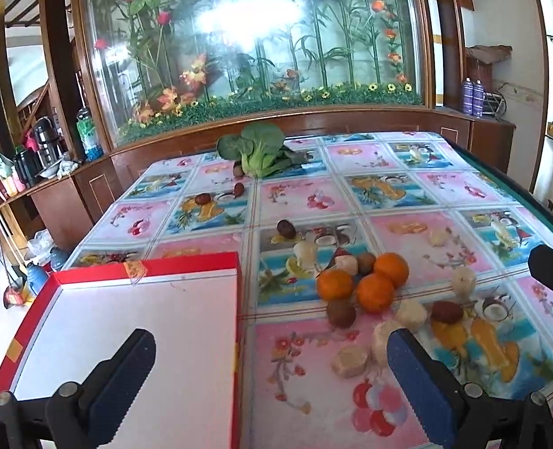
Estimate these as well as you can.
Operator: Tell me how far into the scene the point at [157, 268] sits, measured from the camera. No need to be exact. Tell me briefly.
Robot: Roughly 1 foot from the viewpoint.
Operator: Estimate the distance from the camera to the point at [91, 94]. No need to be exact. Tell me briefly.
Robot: 4 feet or so.
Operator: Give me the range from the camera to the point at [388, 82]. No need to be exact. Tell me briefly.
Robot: I'd estimate 4 feet.
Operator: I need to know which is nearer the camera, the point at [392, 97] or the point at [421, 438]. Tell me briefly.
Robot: The point at [421, 438].
